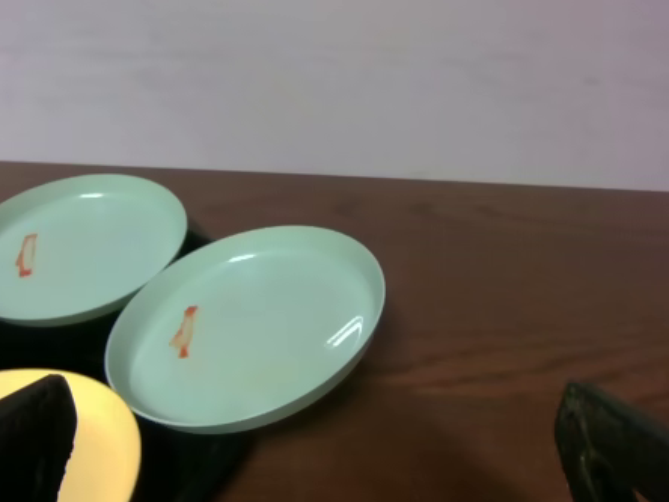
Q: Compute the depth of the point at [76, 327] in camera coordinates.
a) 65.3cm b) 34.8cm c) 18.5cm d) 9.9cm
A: b) 34.8cm
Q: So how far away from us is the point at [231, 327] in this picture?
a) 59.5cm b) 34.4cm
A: b) 34.4cm
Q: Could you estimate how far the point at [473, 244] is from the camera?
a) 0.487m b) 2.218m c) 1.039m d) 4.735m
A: a) 0.487m
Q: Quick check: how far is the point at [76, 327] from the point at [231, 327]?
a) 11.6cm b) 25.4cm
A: a) 11.6cm
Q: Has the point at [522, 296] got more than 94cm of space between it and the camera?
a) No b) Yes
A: a) No
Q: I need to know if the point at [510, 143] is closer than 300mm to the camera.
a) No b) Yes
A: a) No
